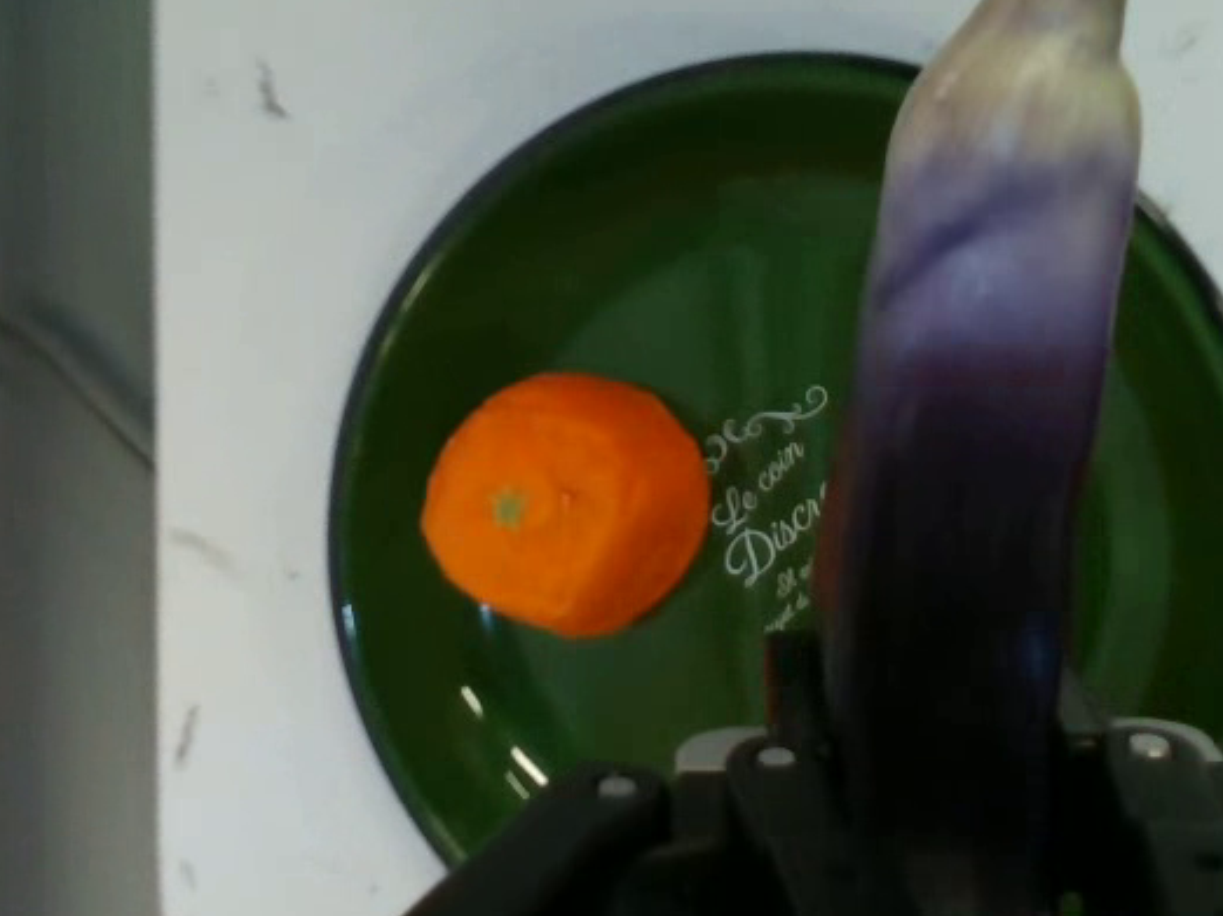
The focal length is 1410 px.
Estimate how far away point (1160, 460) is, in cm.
32.4
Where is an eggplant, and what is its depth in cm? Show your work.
Position in the image: (985, 441)
Endpoints: (855, 386), (1096, 418)
Apparent size = sqrt((1096 - 855)^2 + (418 - 386)^2) = 243 px
True size: about 2.3 cm
Distance from the camera = focal length * true size / apparent size = 1410 * 2.3 / 243 = 13.3 cm
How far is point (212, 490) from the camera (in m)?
0.419
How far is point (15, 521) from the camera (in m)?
0.472
